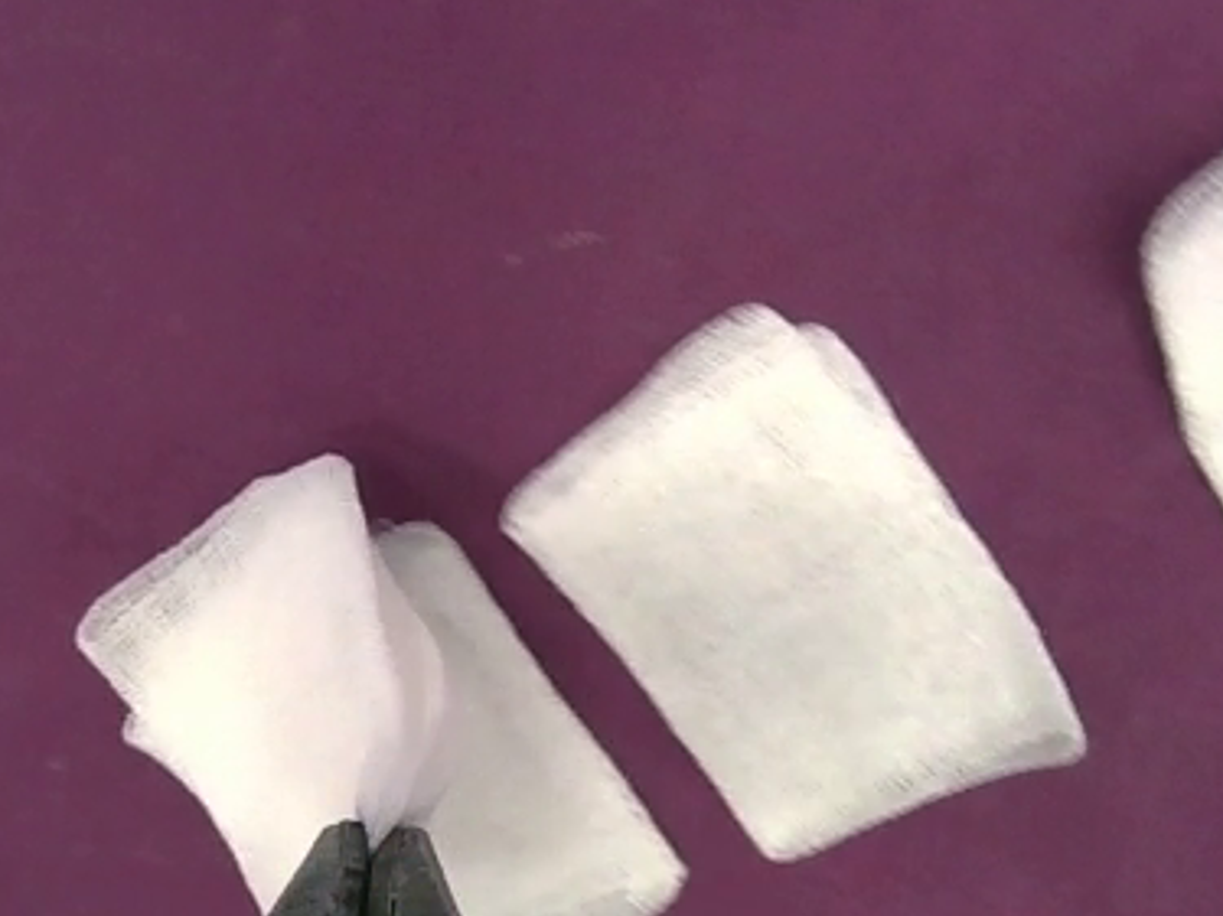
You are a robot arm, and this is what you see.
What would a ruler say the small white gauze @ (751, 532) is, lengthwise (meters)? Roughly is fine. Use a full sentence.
Measured end to end, the small white gauze @ (751, 532) is approximately 0.07 meters.

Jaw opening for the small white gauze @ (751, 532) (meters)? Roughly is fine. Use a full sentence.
The small white gauze @ (751, 532) is roughly 0.05 meters across.

